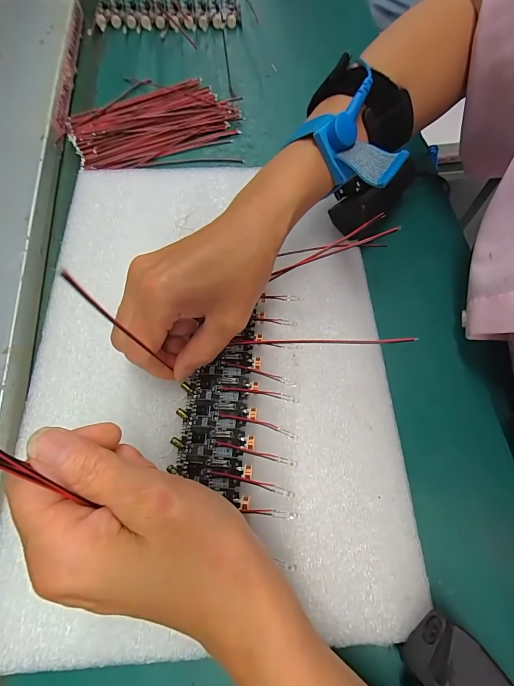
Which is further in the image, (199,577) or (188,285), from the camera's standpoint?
(188,285)

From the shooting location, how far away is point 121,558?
111 millimetres

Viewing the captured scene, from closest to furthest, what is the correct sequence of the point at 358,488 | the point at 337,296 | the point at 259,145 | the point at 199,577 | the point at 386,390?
the point at 199,577, the point at 358,488, the point at 386,390, the point at 337,296, the point at 259,145

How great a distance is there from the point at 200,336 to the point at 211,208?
0.132 m

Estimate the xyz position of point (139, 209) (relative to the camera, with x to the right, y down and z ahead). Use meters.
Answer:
(-0.091, -0.103, 0.269)

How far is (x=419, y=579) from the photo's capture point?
6.69 inches

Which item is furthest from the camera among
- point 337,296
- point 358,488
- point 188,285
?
point 337,296

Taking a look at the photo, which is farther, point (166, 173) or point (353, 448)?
point (166, 173)

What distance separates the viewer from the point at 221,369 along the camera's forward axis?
0.697 ft

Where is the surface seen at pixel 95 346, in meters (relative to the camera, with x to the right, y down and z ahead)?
(-0.104, 0.002, 0.224)

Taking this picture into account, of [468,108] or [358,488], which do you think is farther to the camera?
[468,108]

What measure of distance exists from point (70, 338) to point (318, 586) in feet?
0.666

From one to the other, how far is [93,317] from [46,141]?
172 millimetres

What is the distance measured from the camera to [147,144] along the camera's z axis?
0.308 metres

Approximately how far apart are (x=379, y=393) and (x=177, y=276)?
0.445ft

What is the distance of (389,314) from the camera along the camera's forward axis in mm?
247

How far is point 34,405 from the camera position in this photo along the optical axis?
21.0 cm

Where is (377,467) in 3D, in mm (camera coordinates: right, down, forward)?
(68, 70, 191)

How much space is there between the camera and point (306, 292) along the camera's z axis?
0.786 ft

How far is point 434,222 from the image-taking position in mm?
264

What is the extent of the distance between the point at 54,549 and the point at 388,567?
0.152 meters

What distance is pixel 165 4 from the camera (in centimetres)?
39.5

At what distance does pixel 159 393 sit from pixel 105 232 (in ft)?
0.446
